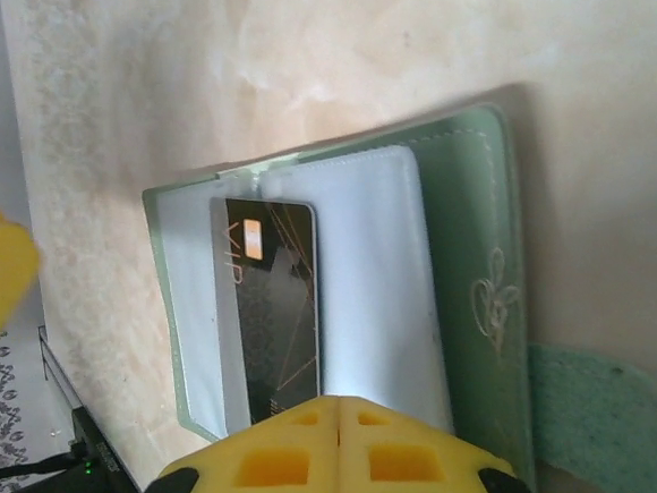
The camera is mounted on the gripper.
Tell me the distance from the camera to the spot at pixel (497,183).
Options: 5 centimetres | 3 centimetres | 12 centimetres | 8 centimetres
8 centimetres
The spot at pixel (421,125) further away than the spot at pixel (308,314)?
Options: Yes | No
No
Distance from the spot at pixel (616,374) to the spot at pixel (308,314) (centimetres)? Round it.
7 centimetres.
Would you say the spot at pixel (314,26) lies more than 8 centimetres from where the camera is?
Options: No | Yes
Yes
Depth of the spot at pixel (271,382) from the viewer?
Options: 22 centimetres | 8 centimetres | 5 centimetres | 13 centimetres
13 centimetres
